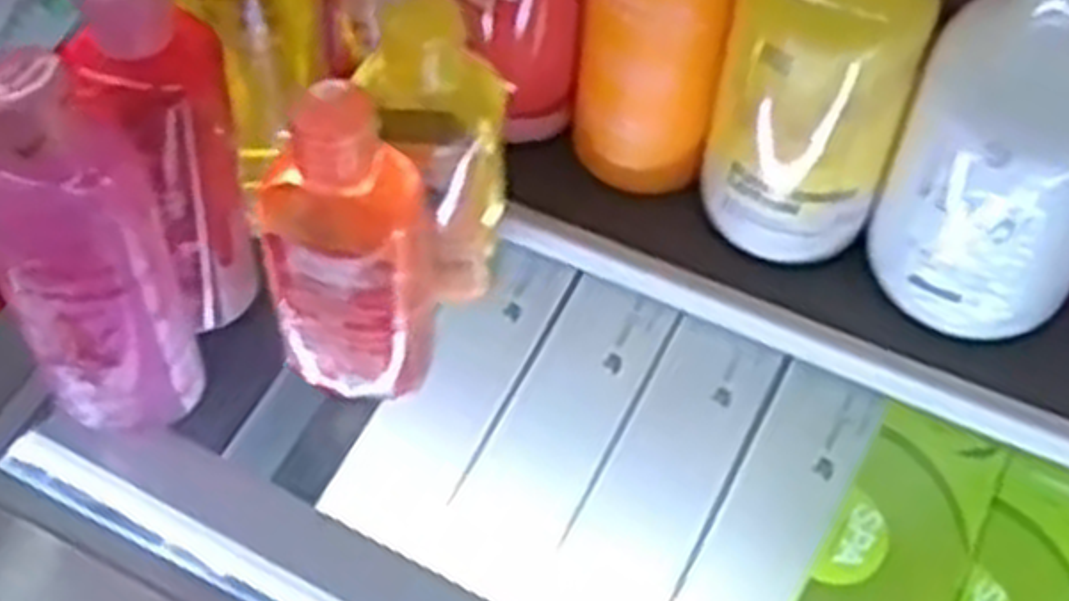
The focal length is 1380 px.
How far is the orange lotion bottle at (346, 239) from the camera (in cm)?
40.4
